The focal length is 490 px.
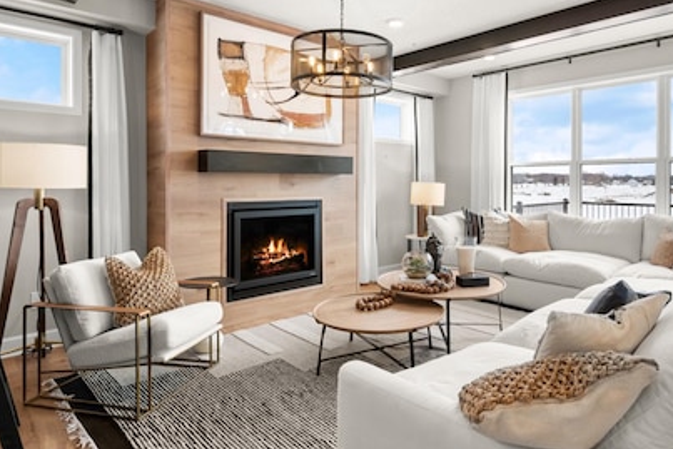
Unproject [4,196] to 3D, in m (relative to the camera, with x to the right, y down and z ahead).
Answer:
(-2.22, -0.21, 3.46)

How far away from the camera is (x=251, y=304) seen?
414 cm

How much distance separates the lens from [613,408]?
1.04 meters

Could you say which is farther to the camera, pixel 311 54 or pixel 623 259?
pixel 623 259

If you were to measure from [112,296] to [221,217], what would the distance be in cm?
120

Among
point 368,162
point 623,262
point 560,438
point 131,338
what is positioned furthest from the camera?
point 368,162

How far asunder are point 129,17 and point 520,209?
14.7ft

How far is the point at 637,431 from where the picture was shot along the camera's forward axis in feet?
3.44

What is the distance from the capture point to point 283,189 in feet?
14.2

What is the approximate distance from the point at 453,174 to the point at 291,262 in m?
2.83

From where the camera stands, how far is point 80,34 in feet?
12.0

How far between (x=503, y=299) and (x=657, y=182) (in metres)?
1.98

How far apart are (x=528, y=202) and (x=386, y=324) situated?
3.74 meters

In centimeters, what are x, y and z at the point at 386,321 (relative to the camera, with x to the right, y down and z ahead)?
(29, 53, 272)

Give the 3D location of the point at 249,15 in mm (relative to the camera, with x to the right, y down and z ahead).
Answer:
(-714, -1753, 4016)

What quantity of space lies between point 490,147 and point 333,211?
228 centimetres

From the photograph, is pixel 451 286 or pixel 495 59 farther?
pixel 495 59

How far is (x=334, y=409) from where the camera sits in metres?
2.53

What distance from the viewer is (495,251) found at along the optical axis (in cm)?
469

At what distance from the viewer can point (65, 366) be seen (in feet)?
10.9

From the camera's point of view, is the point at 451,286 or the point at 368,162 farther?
the point at 368,162

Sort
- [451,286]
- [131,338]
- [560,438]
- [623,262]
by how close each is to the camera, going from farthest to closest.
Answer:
[623,262] → [451,286] → [131,338] → [560,438]

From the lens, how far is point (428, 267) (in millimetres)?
3293
